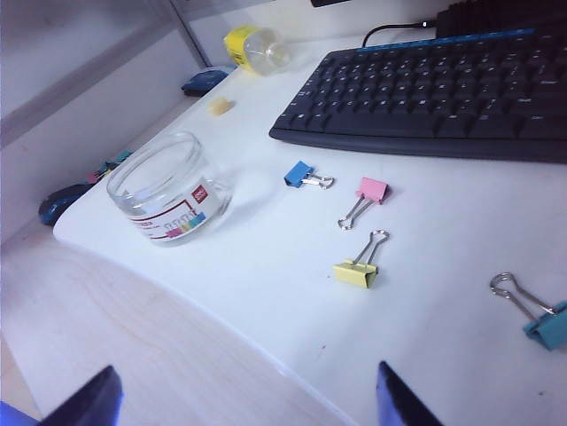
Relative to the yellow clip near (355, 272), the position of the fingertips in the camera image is lower.
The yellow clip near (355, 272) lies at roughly 261mm from the camera.
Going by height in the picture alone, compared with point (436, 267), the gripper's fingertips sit lower.
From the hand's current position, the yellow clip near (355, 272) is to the right.
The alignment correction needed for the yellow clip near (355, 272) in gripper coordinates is 49mm right and 89mm down.
